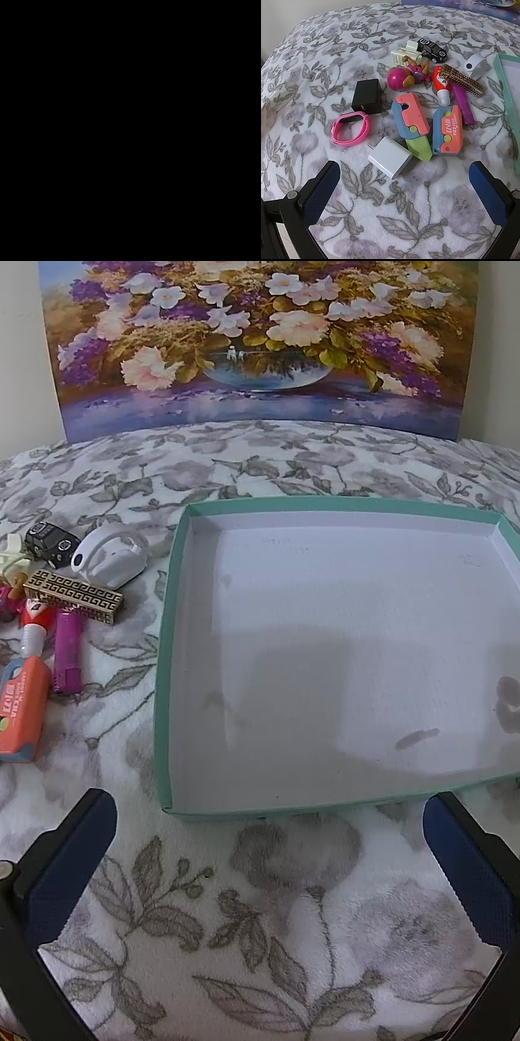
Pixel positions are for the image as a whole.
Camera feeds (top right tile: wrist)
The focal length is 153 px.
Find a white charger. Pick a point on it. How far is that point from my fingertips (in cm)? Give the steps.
Where the fingertips would meet: at (403, 158), depth ≈ 13.1 cm
White charger: at (389, 160), depth ≈ 18.4 cm
Forward = object depth − fingertip depth = 18.4 − 13.1 = 5.3 cm
Right of the fingertips ≈ -1.6 cm
Down from the fingertips ≈ 1.7 cm
Total distance = √(forward² + right² + down²) = √(5.3² + (-1.6)² + 1.7²) = 5.8 cm
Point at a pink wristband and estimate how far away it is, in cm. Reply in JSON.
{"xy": [351, 130], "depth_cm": 23.4}
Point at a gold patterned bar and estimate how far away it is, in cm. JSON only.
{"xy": [464, 80], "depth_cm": 23.0}
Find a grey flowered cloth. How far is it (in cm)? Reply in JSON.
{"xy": [309, 67], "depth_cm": 31.7}
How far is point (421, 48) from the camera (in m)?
0.284
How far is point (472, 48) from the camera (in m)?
0.295
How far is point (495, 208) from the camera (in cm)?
6.5
